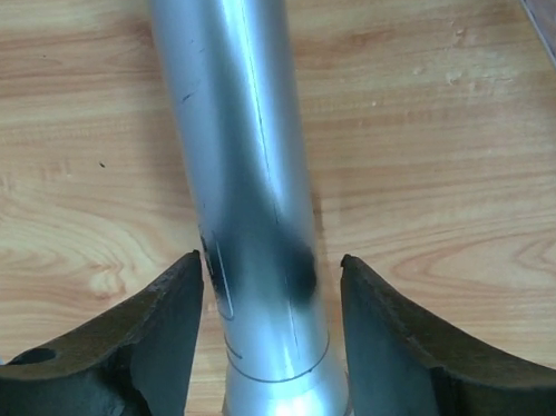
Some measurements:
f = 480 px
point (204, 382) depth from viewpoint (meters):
0.219
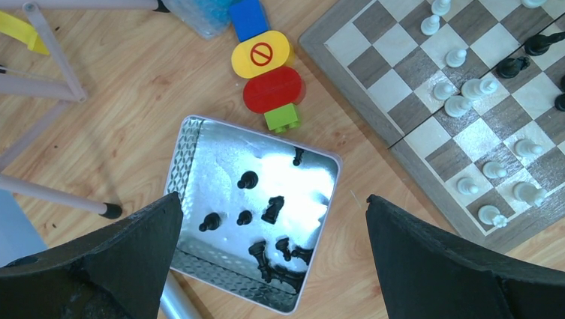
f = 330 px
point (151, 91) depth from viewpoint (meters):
0.397
